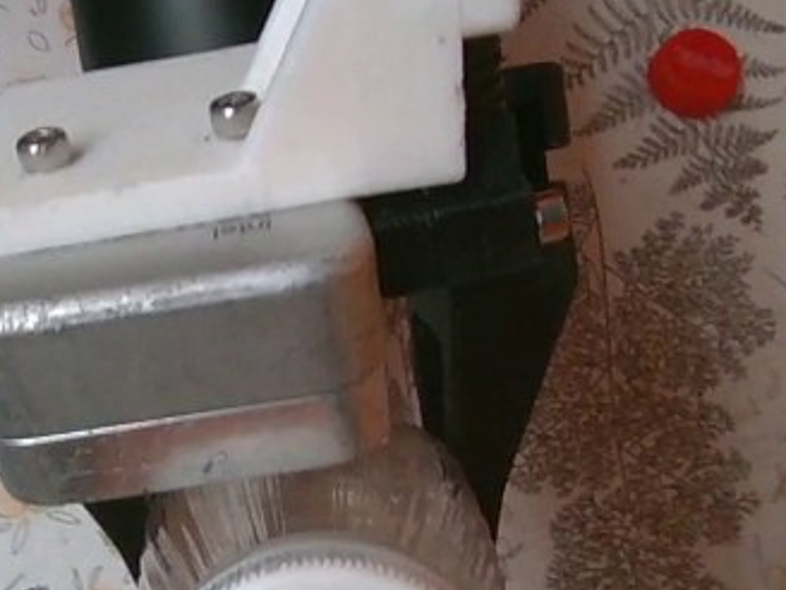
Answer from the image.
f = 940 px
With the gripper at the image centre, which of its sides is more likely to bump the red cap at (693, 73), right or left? Right
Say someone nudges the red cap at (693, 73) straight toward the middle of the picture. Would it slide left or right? Left
